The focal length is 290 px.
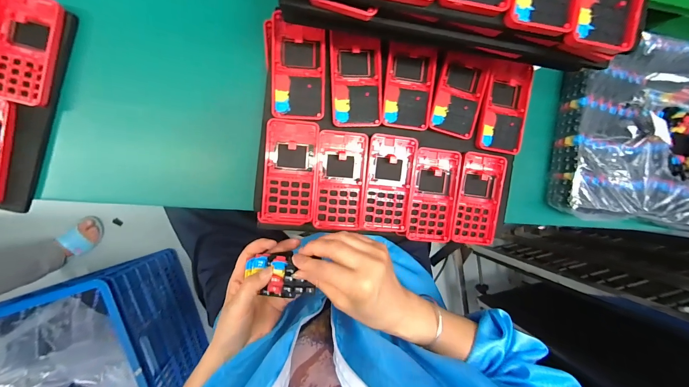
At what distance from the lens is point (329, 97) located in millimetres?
356

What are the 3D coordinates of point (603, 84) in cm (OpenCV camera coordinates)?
(37.3, -15.8, 41.8)

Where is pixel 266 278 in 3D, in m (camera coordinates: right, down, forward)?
(-0.086, 0.094, 0.321)

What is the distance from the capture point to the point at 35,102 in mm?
340

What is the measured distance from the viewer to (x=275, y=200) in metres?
0.364

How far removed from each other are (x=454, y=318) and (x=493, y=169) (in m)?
0.209

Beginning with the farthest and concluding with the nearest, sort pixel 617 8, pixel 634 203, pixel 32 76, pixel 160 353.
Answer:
pixel 160 353
pixel 634 203
pixel 32 76
pixel 617 8

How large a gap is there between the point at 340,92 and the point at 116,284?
772 millimetres

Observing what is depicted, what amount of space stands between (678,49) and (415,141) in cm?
43.8

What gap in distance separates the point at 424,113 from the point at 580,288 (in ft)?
1.965

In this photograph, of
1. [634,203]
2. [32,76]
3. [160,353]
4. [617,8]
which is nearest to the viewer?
[617,8]

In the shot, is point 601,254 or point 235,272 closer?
point 235,272

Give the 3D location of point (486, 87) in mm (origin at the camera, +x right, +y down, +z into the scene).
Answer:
(188, -140, 384)

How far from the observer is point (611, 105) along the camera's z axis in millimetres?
424

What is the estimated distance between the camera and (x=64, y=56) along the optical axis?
1.153 feet

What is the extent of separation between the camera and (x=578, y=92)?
0.430 metres

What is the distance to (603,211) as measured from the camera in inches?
16.91

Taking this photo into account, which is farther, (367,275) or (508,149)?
(508,149)

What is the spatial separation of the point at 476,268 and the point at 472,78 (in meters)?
0.950

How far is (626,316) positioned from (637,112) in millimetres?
410

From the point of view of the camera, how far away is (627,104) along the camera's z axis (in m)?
0.428

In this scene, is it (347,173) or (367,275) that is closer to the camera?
(367,275)

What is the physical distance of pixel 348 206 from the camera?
1.236 feet
